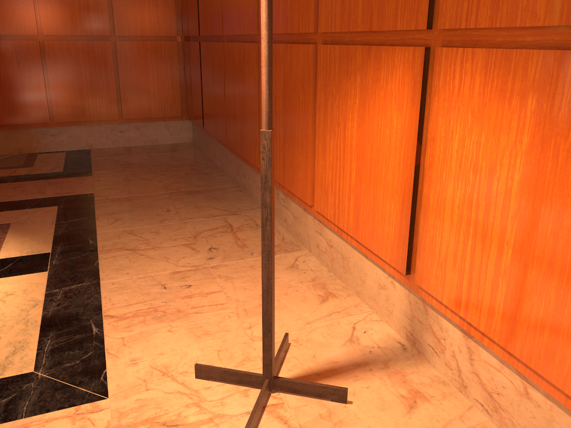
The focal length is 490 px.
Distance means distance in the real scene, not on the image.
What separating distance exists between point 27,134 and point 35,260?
2.74 meters

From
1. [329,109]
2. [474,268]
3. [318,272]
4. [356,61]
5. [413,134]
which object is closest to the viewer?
[474,268]

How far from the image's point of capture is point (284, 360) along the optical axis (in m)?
1.71

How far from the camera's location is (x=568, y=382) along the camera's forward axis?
3.67 ft

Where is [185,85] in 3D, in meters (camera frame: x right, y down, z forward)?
(-1.04, -1.13, 5.13)

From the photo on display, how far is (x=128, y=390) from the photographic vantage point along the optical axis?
1.56 meters

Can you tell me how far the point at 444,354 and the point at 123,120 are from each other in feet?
13.8

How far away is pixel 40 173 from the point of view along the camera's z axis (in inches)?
160

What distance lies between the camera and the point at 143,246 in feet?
8.71

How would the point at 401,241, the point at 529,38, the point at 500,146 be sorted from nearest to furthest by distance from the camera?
the point at 529,38 < the point at 500,146 < the point at 401,241

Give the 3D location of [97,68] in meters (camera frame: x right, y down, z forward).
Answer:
(-1.81, -1.21, 4.76)

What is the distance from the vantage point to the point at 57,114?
15.6 feet

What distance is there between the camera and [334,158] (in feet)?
6.88

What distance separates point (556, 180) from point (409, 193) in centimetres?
56

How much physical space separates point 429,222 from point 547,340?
19.1 inches

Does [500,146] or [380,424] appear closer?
[500,146]

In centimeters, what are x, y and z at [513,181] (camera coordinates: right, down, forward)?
(56, -3, 121)

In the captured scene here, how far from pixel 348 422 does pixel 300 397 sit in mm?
171

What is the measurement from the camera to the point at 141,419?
1.44 metres

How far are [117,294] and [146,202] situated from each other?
129cm

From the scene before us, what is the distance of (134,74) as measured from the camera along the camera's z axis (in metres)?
4.90

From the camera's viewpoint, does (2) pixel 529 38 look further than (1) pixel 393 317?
No

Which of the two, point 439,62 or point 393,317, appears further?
point 393,317
